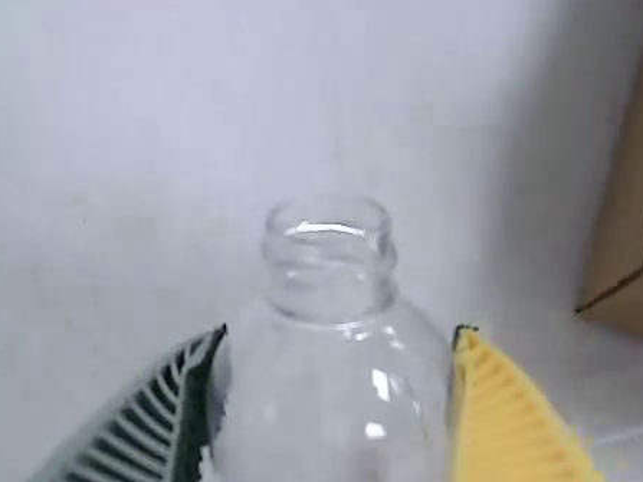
* **depth of the surface at (465, 380):** 11 cm
* **distance camera to the surface at (530, 89):** 22 cm
* **range to the surface at (59, 392):** 20 cm
* **lens-to-surface at (528, 20) distance:** 23 cm
* **estimated 3D distance, the surface at (59, 392) to the surface at (465, 380):** 14 cm
